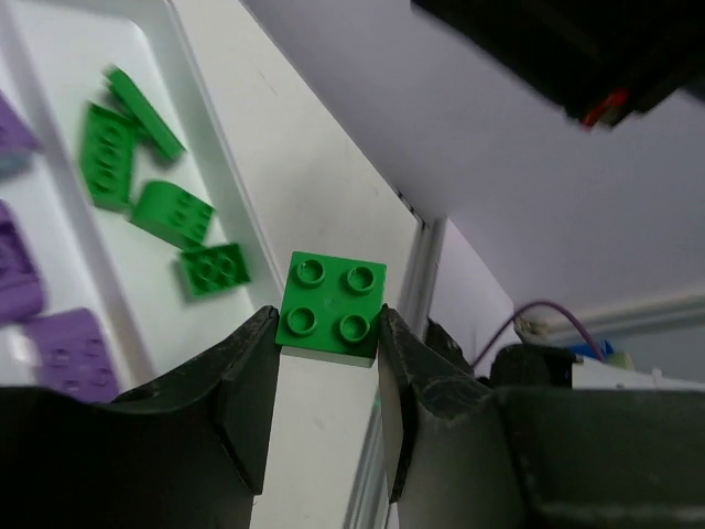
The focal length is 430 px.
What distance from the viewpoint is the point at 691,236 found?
56.0cm

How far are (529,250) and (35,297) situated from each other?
0.617 m

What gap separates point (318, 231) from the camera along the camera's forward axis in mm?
424

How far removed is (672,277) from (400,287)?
16.63 inches

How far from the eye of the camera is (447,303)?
0.573 metres

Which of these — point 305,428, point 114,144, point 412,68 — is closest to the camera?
point 114,144

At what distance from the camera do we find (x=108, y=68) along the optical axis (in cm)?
29.5

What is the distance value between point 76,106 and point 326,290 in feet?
0.772

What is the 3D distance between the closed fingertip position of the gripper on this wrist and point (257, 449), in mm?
55

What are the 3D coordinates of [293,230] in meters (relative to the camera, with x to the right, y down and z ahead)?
(-0.046, -0.035, 0.397)

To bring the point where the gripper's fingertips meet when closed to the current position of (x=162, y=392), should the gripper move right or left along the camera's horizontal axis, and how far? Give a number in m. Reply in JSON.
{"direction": "left", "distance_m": 0.026}

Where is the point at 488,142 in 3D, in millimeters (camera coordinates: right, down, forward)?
(179, -157, 536)

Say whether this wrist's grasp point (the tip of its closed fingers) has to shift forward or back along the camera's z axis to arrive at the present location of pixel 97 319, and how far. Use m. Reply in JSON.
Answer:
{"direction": "forward", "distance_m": 0.084}

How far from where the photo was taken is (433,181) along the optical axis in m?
0.597

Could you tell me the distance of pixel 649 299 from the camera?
2.137 ft

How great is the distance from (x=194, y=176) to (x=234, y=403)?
0.906ft

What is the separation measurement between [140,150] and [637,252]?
24.92 inches

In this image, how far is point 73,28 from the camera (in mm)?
284

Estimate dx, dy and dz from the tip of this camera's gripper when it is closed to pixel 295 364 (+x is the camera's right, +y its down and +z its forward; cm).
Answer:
(-3.5, 6.2, 20.7)

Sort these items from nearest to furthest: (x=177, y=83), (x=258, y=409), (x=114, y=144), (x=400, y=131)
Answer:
(x=258, y=409) < (x=114, y=144) < (x=177, y=83) < (x=400, y=131)

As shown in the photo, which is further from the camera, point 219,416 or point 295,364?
point 295,364

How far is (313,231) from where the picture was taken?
0.418 meters

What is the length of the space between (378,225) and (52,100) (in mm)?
334

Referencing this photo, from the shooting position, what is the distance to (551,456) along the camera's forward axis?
31 millimetres

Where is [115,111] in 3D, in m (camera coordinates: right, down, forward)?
(-0.147, -0.100, 0.274)

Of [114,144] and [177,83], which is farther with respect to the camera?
[177,83]

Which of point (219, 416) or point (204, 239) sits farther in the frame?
point (204, 239)
